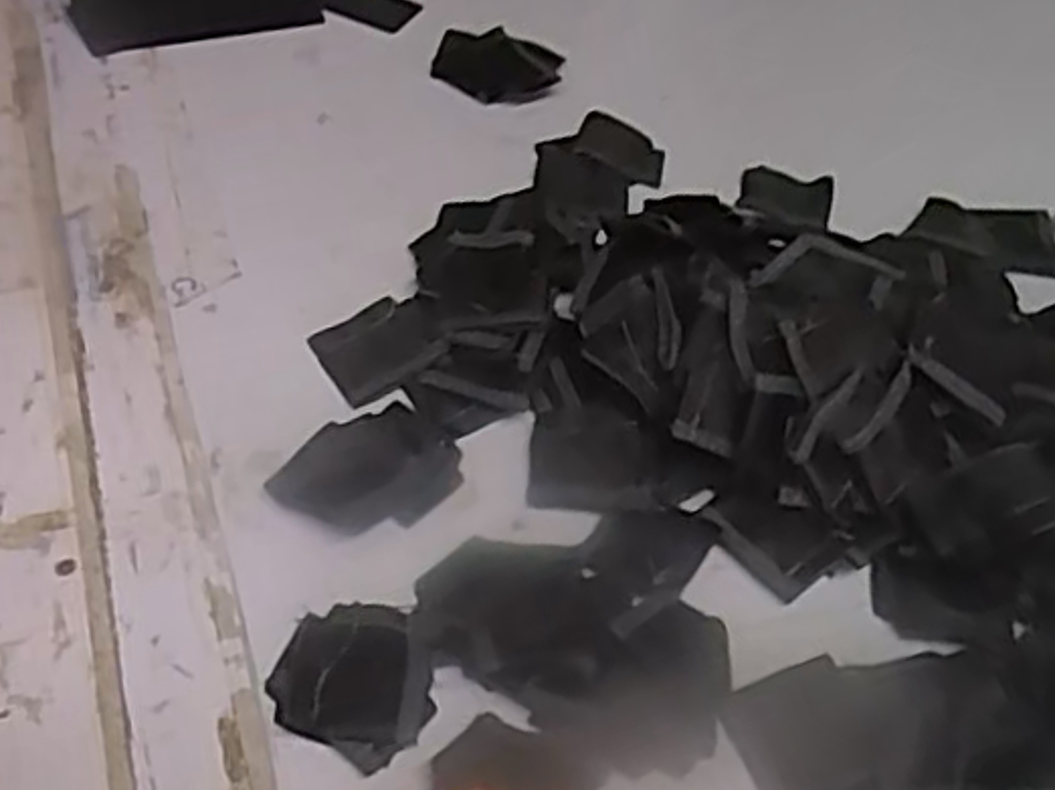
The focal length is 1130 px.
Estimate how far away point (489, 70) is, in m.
0.711
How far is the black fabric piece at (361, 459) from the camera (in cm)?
48.6
